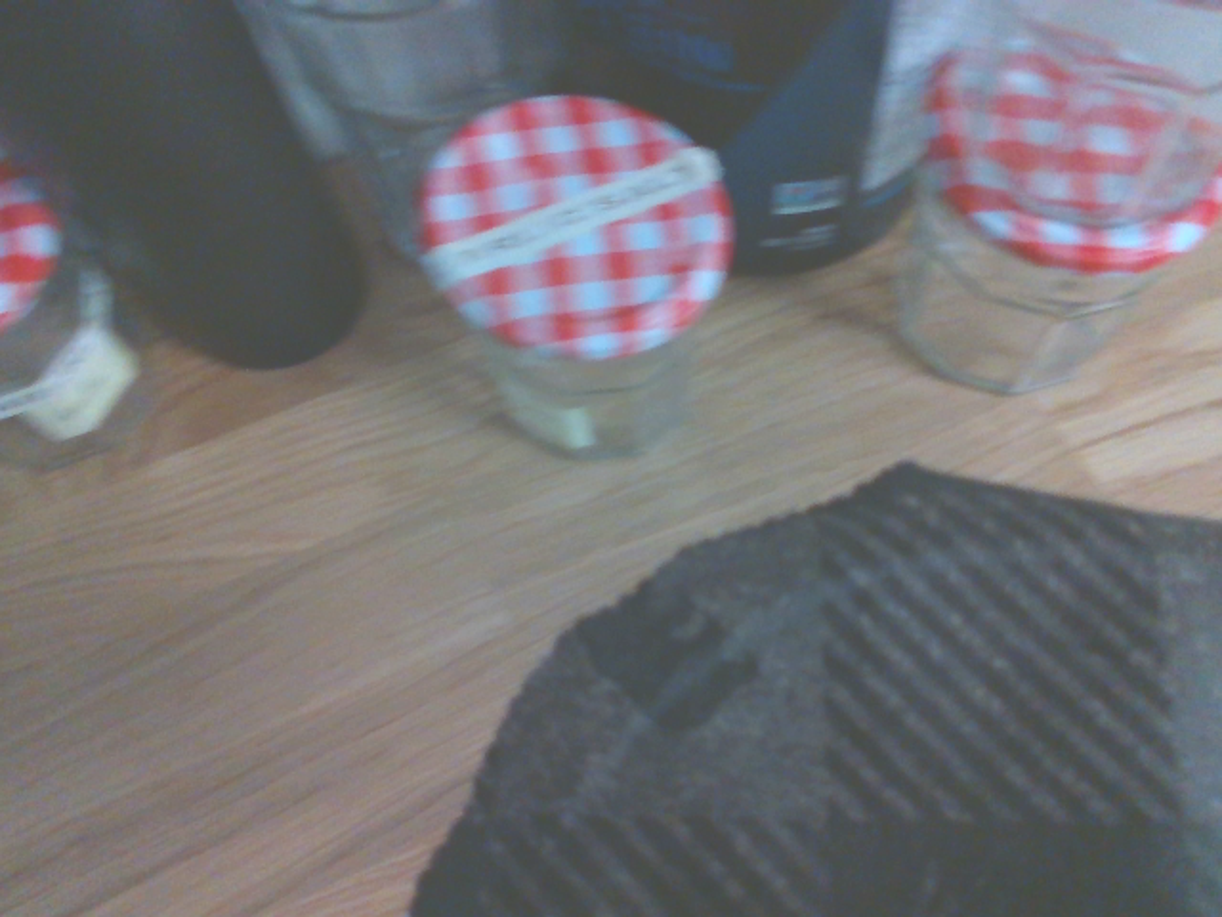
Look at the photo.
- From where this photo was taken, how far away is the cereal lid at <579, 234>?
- ~11.7in
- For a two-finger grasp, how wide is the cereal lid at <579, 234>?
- ~3.1in
